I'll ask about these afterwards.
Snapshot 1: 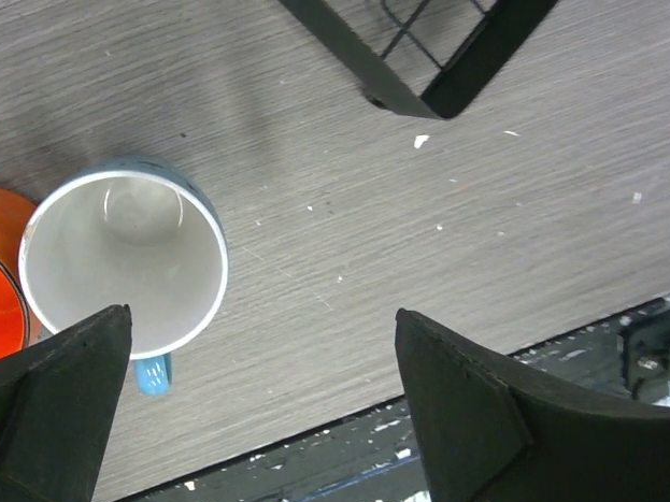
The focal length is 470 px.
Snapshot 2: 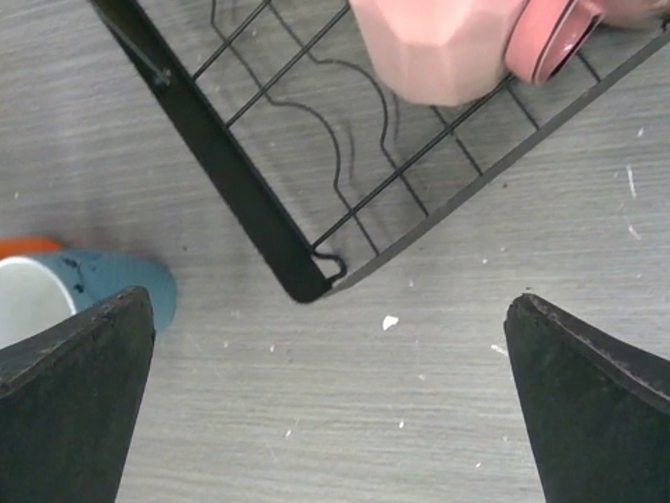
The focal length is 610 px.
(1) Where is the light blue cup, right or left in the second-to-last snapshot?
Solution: left
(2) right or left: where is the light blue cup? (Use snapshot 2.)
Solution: left
